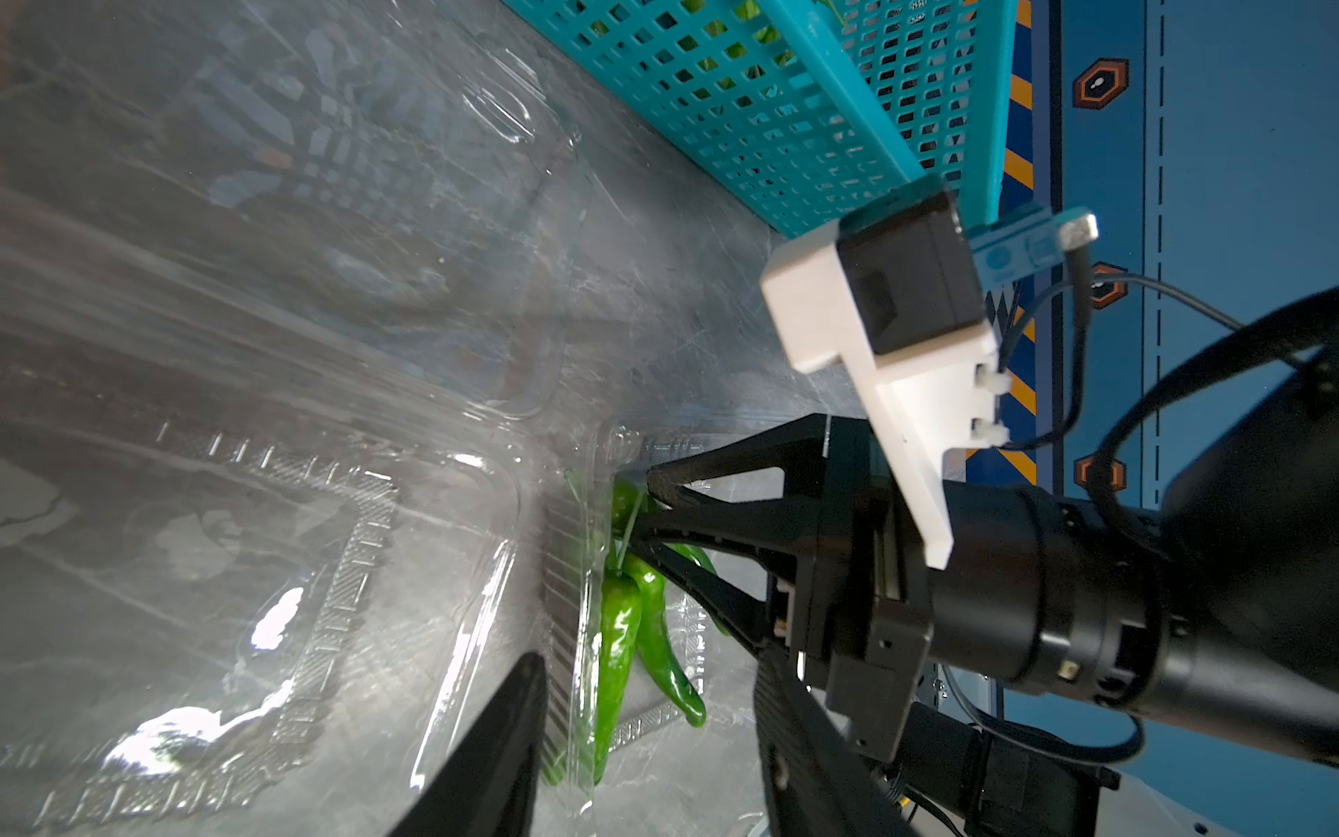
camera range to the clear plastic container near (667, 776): 24.7 cm
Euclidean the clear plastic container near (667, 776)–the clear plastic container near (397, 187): 28.2 cm
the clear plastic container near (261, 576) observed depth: 13.8 cm
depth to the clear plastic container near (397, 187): 15.9 cm
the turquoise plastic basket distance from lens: 17.7 cm
